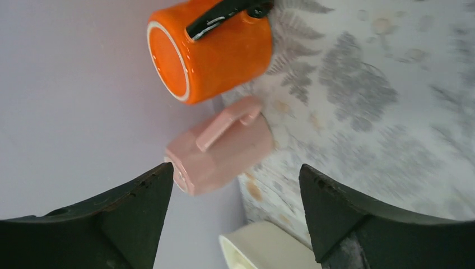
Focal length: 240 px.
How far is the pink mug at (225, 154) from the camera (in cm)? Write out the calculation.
Physical size ≈ 7.2 cm
Edges: (205, 120), (237, 175)
Apparent size = sqrt((237 - 205)^2 + (175 - 120)^2) = 64 px
Distance from the camera = focal length * physical size / apparent size = 240 * 7.2 / 64 = 27.0 cm
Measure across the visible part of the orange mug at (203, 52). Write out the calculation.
Physical size ≈ 11.3 cm
Edges: (150, 52), (271, 52)
Apparent size = 271 - 150 = 121 px
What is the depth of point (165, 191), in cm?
13.3
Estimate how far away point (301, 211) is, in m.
0.319
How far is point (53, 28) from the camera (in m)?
0.201
